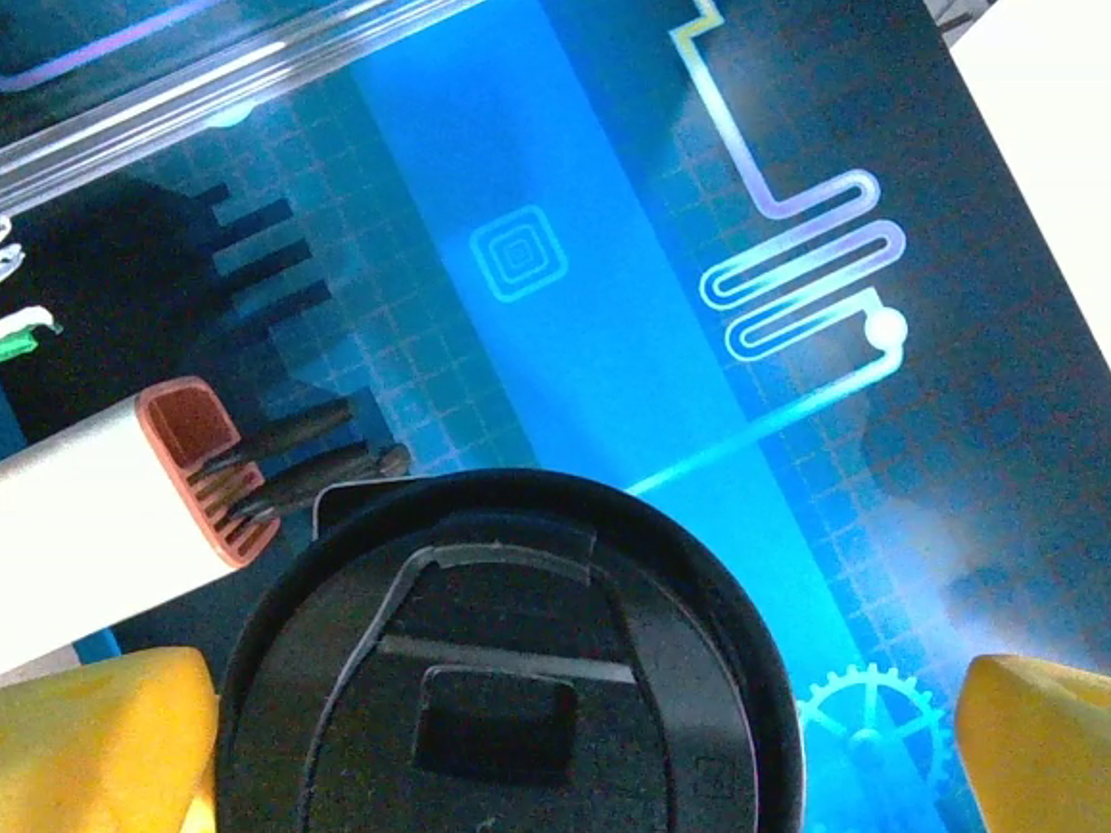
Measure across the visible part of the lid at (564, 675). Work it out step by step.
Actual size: about 7.7 cm
Edge pixels: (229, 675), (783, 675)
Apparent size = 783 - 229 = 554 px
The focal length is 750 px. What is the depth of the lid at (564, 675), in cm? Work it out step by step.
Depth = focal length * actual size / apparent size = 750 * 7.7 / 554 = 10.4 cm
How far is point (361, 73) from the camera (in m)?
0.700
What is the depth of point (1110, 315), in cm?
166.6
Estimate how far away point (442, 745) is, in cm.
9.7
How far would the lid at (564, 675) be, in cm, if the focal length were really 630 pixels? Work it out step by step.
Depth = focal length * actual size / apparent size = 630 * 7.7 / 554 = 8.8 cm
